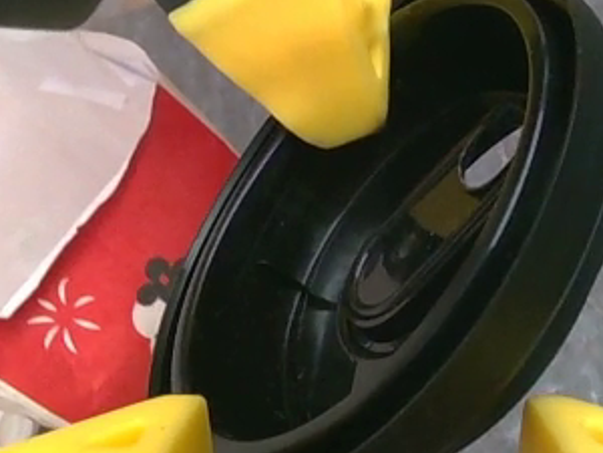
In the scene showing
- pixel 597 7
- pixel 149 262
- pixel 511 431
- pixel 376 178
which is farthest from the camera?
pixel 597 7

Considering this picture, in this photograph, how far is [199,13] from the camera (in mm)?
133

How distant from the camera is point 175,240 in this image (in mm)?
288

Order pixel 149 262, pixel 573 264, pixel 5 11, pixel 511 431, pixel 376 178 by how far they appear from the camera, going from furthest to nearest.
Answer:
pixel 511 431
pixel 149 262
pixel 5 11
pixel 376 178
pixel 573 264

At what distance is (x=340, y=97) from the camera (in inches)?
5.37

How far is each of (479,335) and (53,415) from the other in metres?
0.22

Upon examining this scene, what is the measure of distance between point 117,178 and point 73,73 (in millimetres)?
89

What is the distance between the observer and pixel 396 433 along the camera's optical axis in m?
0.09

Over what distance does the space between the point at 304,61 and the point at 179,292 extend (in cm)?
4.5

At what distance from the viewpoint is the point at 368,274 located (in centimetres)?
13.8

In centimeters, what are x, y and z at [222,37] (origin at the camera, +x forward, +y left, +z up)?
(13.4, 1.4, 3.2)

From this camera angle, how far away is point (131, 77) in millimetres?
293

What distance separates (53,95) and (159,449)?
0.29 m

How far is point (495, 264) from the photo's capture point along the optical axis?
0.09m

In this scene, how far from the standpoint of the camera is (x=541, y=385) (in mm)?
415

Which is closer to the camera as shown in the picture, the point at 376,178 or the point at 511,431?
the point at 376,178

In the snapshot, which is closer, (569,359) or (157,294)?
(157,294)

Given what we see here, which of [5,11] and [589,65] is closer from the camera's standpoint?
[589,65]

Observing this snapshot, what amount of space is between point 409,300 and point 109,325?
0.590ft

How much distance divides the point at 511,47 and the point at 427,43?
1.8 cm

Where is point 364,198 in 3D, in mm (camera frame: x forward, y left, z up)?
(148, -12, 5)

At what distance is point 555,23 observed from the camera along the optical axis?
10.1 centimetres

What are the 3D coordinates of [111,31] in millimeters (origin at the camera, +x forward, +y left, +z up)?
(837, 202, 208)
